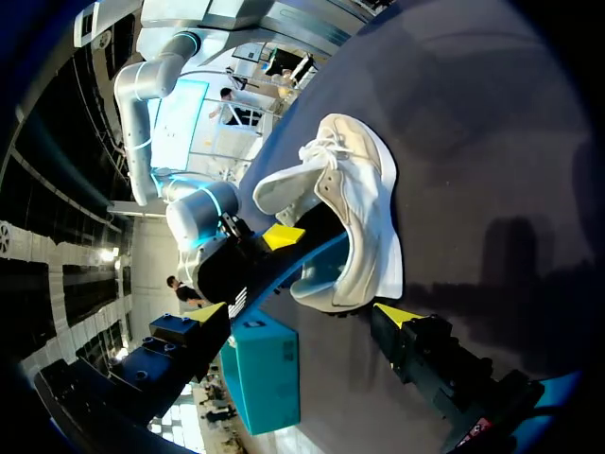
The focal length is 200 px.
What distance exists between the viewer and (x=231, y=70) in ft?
7.219

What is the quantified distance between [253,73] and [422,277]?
325.8 cm

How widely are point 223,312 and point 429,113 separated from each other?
28.6cm

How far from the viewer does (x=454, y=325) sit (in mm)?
142

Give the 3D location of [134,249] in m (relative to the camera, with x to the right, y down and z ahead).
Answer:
(-6.374, 0.670, 5.691)

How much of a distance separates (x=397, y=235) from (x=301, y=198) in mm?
124

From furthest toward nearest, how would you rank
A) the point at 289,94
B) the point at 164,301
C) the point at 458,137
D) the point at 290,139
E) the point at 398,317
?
1. the point at 164,301
2. the point at 289,94
3. the point at 290,139
4. the point at 458,137
5. the point at 398,317

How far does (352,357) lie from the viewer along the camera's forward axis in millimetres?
258

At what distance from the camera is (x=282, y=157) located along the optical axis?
1.847 ft

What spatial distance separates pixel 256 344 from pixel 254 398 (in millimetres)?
143

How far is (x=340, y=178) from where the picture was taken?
0.196 metres

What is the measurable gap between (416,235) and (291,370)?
0.391 m

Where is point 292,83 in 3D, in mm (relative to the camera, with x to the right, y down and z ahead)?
(-101, -1800, 1947)

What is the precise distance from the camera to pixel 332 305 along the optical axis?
185 millimetres

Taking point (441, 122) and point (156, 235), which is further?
point (156, 235)

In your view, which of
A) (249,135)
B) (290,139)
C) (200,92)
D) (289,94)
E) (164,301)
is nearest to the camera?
(290,139)

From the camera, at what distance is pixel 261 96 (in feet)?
9.560

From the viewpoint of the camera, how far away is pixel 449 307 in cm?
15.1

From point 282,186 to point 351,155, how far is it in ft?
0.303

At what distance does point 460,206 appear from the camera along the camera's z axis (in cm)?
15.2

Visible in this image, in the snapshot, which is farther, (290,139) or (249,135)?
(249,135)

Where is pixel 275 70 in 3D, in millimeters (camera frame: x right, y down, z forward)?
(-316, -2015, 1885)

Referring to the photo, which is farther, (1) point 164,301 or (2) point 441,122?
(1) point 164,301
